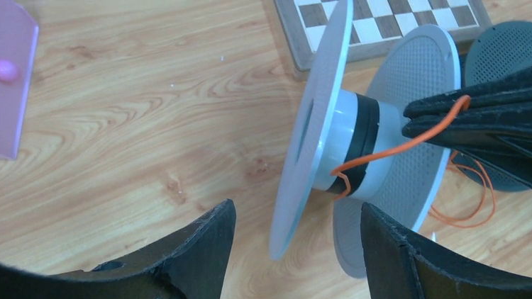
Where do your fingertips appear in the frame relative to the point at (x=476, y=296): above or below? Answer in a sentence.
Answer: The fingertips appear above the point at (x=476, y=296) in the frame.
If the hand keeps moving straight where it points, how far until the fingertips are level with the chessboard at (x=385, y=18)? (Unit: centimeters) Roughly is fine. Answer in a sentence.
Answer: Along where the gripper points, the separation between its tips and the chessboard at (x=385, y=18) is 31 cm.
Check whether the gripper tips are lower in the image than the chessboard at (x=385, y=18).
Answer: Yes.
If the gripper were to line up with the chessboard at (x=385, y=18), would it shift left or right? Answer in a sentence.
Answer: To reach the chessboard at (x=385, y=18), the hand has to go right.
